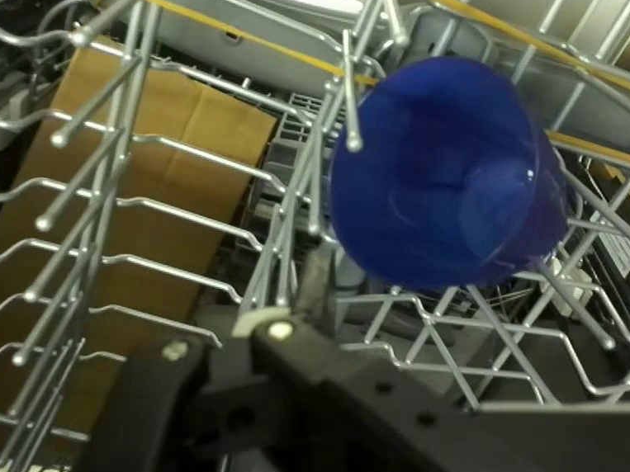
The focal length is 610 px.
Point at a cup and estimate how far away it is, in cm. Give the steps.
Position in the image: (447, 177)
Edge pixels: (389, 74), (490, 286)
Apparent size = √((490 - 389)² + (286 - 74)²) = 235 px
Real size ≈ 8.0 cm
Distance from the camera = focal length × real size / apparent size = 610 × 8.0 / 235 = 20.8 cm
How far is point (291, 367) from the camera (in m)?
0.104
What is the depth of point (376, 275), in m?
0.196
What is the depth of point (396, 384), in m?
0.092
